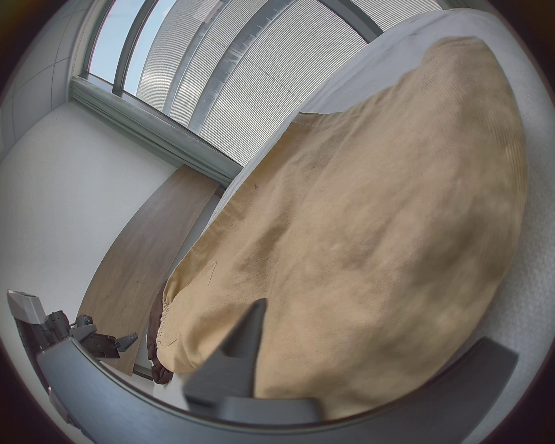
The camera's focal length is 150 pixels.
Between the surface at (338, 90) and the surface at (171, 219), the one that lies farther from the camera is the surface at (171, 219).
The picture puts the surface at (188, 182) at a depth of 111.7 cm.
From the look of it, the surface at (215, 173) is 120.5 cm from the camera.
